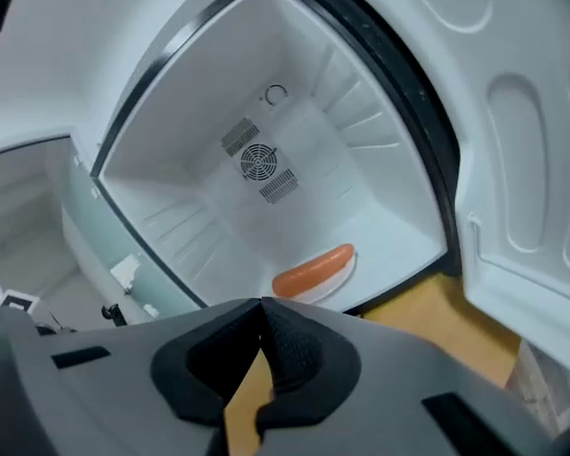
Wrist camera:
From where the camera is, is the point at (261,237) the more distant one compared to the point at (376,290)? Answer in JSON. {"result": true}
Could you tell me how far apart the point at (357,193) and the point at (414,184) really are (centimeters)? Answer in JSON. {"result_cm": 19.3}
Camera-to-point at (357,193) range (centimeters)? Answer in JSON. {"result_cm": 38.6}
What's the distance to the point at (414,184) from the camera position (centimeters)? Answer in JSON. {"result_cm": 19.5}
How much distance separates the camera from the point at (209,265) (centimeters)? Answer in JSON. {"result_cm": 31.3}
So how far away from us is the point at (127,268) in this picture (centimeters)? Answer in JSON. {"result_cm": 111.9}
